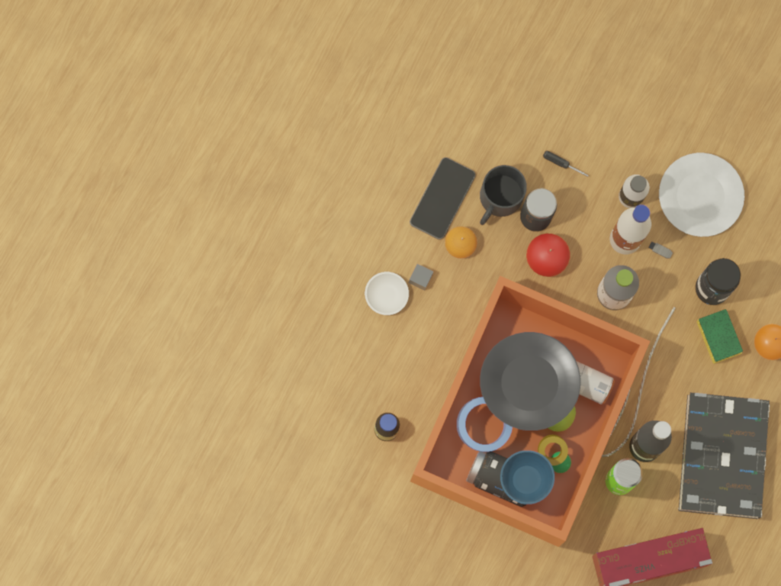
Query: Now find how far the book at [724, 455] is from point [547, 449]. (Unit: feet) Roughly is fine.
Result: About 1 ft.
Query: How far off is point [152, 44] from whoever took this picture, in feet? Roughly is fine.
Result: About 17 ft.
Query: Say the depth of the mug at [502, 191]. (Unit: feet) Roughly is fine.
Result: About 17 ft.
Query: Please tell me the depth of the jar at [538, 210] as seen from the camera. (Unit: feet) Roughly is fine.
Result: About 16 ft.
Query: I'd like the distance from the camera to the book at [724, 455]. (Unit: feet) Roughly is fine.
Result: About 16 ft.
